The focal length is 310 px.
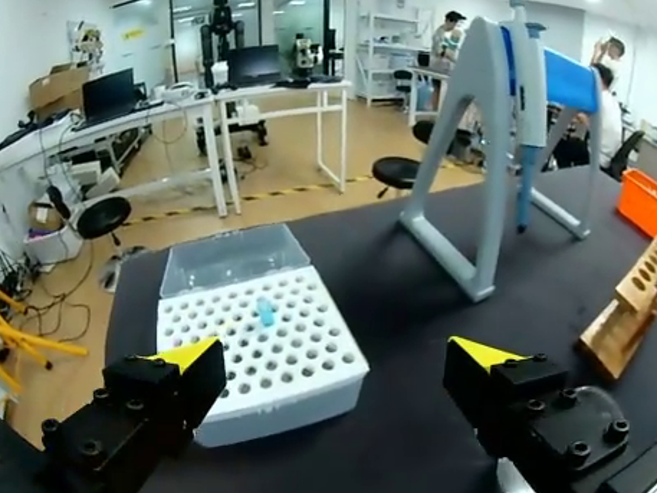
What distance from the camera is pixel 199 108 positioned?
134.8cm

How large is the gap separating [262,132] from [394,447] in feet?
9.81

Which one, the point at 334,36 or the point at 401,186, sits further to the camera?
the point at 334,36

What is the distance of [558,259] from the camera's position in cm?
34.7

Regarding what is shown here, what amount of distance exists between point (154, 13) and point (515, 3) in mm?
5798

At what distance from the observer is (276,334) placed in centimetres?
19.5

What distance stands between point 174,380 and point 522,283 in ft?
1.20

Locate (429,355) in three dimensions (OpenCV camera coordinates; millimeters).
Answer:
(89, 98, 249)

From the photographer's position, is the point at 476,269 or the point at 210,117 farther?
the point at 210,117

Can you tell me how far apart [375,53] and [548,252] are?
4485 millimetres

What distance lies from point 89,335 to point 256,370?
143.3 cm

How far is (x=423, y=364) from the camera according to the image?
9.55 inches

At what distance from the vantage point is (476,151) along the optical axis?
2.65 m

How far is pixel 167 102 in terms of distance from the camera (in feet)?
4.29

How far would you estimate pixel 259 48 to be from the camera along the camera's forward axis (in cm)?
164.9

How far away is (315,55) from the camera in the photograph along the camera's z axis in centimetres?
156.9

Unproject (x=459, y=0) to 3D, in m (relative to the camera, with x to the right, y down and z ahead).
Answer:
(2.268, -4.228, 3.637)

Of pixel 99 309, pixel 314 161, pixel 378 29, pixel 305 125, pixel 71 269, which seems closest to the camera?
pixel 99 309

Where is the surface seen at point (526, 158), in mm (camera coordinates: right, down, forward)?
(182, -78, 229)

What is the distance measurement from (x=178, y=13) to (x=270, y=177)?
424.1 cm

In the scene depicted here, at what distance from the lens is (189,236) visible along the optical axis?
1.67 metres

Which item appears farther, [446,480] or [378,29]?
[378,29]

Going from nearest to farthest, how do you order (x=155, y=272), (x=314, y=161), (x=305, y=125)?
(x=155, y=272), (x=314, y=161), (x=305, y=125)
